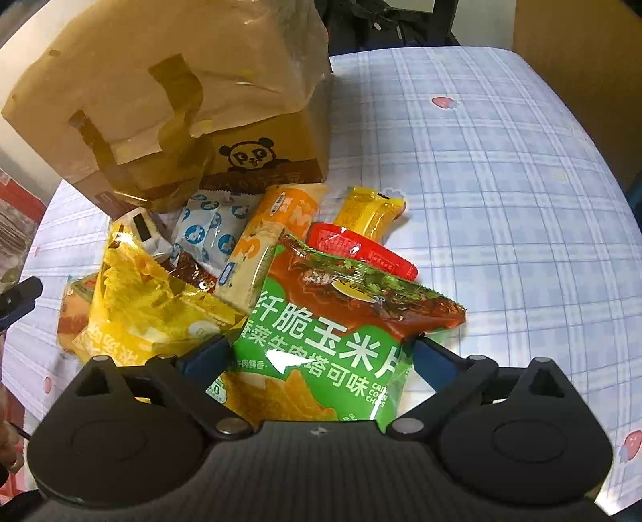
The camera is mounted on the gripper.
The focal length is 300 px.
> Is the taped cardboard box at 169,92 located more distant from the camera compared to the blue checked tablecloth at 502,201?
No.
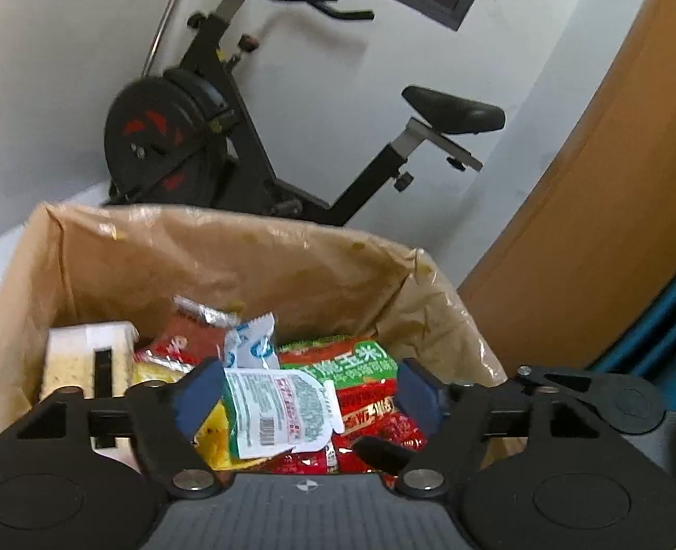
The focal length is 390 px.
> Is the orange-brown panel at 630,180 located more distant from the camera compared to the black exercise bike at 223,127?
No.
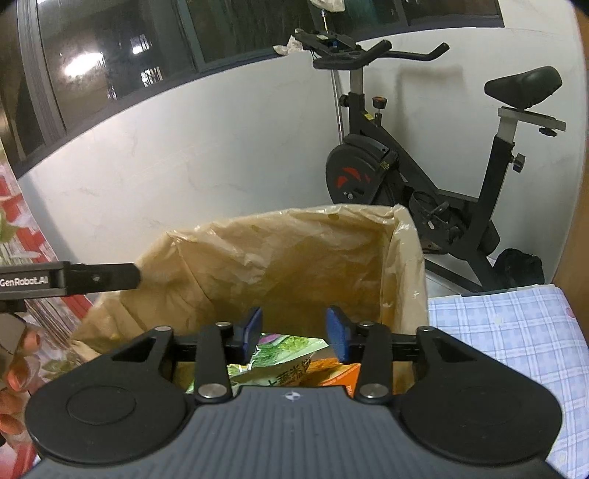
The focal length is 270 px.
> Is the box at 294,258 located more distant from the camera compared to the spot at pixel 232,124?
No.
